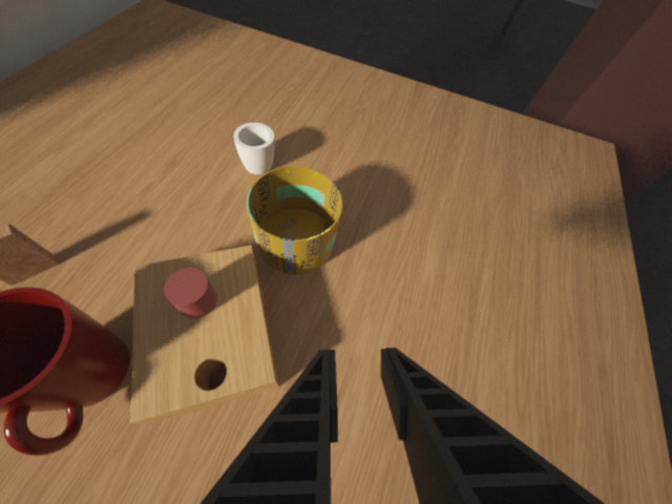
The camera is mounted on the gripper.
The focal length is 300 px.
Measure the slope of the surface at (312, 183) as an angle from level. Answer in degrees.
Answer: 89°.
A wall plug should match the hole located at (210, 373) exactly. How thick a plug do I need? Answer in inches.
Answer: 1in.
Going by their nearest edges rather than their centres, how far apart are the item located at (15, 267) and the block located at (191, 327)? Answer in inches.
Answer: 4in.
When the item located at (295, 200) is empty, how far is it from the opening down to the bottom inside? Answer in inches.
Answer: 3in.
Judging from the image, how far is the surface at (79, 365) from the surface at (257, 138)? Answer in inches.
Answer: 12in.
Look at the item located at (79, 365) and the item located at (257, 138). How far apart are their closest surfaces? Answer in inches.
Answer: 9in.
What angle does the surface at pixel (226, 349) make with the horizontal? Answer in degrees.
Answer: 0°.
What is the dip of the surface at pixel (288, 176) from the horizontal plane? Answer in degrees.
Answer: 89°.
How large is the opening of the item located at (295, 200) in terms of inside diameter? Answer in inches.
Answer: 4in.
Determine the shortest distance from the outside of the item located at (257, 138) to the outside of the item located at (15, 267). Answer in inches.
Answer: 9in.
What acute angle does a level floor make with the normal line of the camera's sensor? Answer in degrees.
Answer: 60°.
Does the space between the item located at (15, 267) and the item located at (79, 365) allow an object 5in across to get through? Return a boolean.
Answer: False
